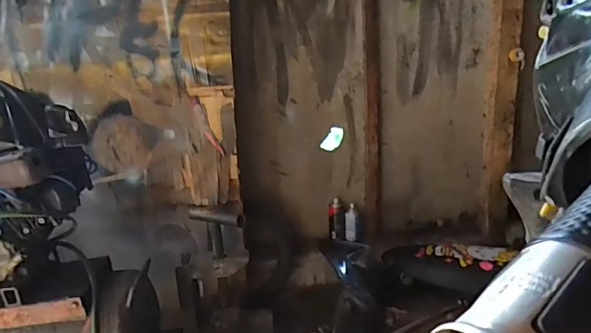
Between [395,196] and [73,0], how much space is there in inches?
56.82

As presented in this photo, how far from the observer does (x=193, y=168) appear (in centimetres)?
153.2

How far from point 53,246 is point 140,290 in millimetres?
311

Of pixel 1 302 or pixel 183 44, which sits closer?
pixel 1 302

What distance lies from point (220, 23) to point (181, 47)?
14.8 centimetres

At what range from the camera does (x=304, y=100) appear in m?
1.825

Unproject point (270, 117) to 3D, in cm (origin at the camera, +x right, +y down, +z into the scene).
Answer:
(-10.0, -19.2, 178.7)

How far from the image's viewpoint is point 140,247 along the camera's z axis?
5.275 ft

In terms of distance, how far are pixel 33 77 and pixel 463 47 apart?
1621 millimetres

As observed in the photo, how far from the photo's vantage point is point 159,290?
1.613 m

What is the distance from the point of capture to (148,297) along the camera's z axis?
1224 millimetres

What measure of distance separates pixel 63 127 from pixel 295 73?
91.9 cm

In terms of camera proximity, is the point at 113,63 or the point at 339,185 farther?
the point at 339,185

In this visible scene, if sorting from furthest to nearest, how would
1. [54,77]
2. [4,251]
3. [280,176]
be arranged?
[280,176]
[54,77]
[4,251]

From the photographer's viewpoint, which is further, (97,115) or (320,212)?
(320,212)

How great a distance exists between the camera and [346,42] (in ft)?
5.936

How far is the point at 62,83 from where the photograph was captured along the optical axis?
144.0 cm

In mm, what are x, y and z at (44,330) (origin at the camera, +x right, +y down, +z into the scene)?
(-613, 400, 1100)

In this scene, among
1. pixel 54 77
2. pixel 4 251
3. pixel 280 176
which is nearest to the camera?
pixel 4 251

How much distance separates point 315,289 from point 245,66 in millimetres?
983

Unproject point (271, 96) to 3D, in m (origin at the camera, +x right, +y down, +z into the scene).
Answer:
(-0.096, -0.275, 1.775)

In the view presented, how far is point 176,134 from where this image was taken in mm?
1521

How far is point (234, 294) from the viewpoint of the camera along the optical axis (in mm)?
1585
